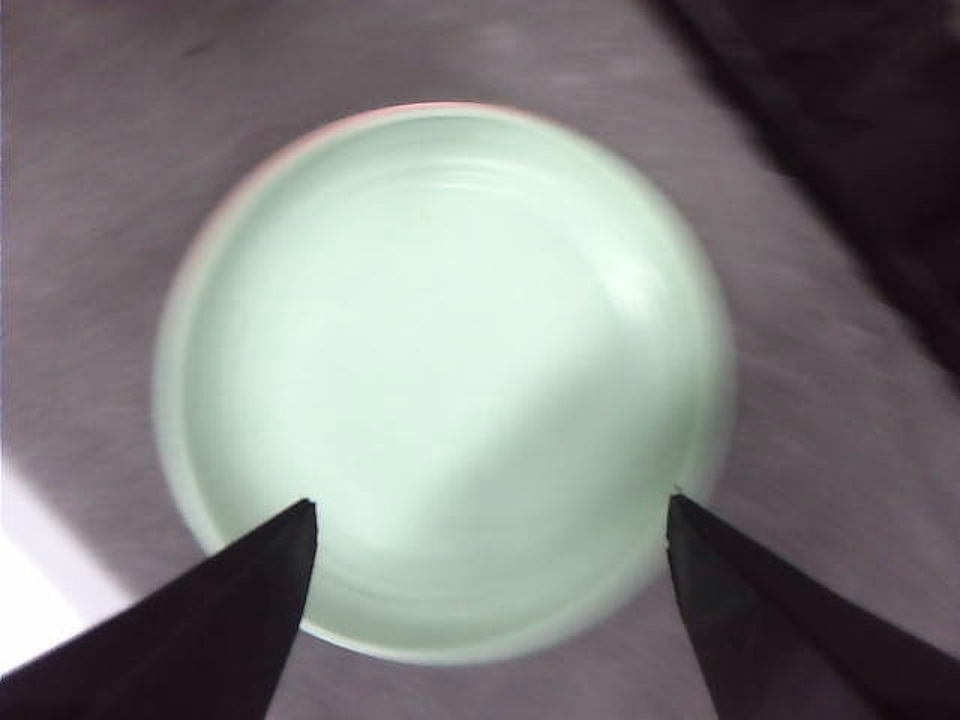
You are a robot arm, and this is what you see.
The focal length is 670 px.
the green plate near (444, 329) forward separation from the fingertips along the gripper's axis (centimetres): 16
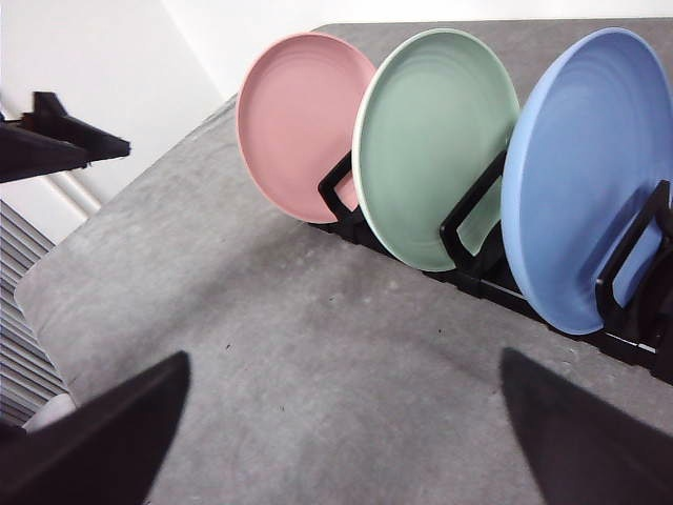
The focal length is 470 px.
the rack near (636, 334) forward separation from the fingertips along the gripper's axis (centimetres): 18
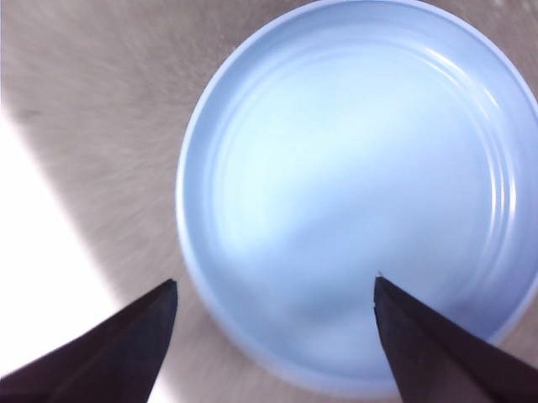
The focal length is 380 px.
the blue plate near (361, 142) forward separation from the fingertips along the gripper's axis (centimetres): 10
